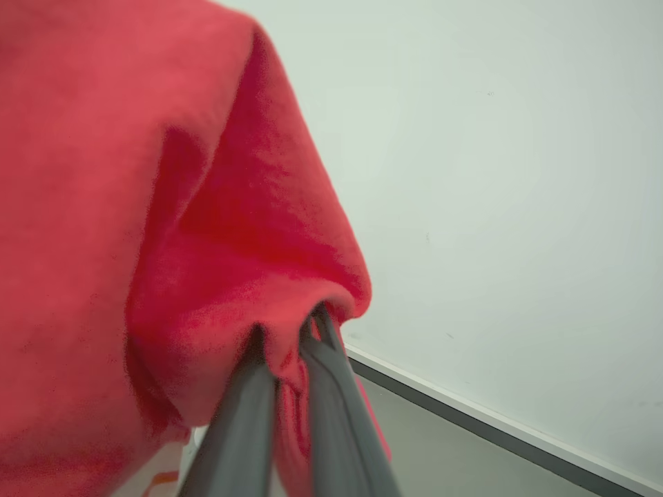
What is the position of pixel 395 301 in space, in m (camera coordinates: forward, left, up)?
(0.717, -0.132, -0.112)

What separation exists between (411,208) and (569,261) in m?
0.250

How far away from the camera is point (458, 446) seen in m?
0.636

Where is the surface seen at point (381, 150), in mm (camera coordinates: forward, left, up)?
(634, -88, 175)

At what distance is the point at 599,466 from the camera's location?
1.856 ft

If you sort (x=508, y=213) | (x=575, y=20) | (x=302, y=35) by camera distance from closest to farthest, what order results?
(x=575, y=20)
(x=508, y=213)
(x=302, y=35)

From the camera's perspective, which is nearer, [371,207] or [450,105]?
[450,105]

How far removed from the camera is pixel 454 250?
61.5cm

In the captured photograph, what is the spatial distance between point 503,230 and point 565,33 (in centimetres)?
26.2

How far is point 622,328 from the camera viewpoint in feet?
1.660

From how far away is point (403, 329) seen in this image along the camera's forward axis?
72.6 cm

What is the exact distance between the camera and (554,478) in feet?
1.896

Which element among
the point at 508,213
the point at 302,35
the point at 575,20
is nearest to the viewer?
the point at 575,20

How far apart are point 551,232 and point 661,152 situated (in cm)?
15.0

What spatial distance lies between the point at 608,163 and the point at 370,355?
0.559 meters

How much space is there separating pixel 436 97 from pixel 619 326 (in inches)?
17.00

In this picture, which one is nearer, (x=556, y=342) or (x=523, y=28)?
(x=523, y=28)

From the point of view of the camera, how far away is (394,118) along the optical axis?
0.603 meters

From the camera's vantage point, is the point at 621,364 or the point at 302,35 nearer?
the point at 621,364

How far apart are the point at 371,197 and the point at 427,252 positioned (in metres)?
0.147

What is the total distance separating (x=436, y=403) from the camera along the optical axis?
0.728 metres

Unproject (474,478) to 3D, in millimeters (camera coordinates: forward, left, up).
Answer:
(578, -251, -401)

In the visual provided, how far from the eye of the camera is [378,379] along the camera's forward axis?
78.1 centimetres
